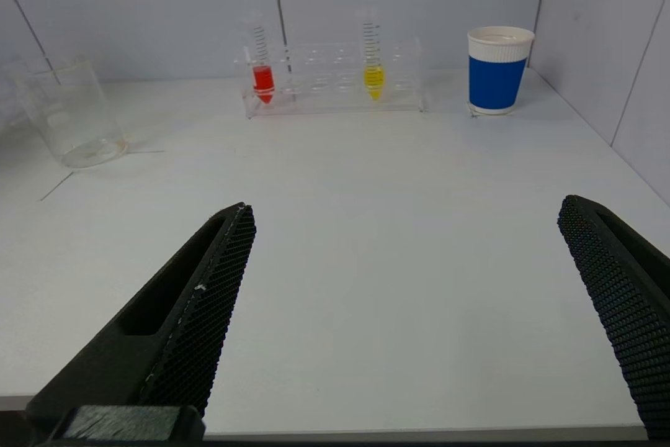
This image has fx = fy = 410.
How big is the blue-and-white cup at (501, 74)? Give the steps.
Actual size ~ 11.1 cm
Edge pixels: (501, 26), (501, 113)
Size in the image = 113 - 26 = 87 px
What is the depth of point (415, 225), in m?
0.346
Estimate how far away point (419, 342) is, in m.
0.254
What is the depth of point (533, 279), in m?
0.291
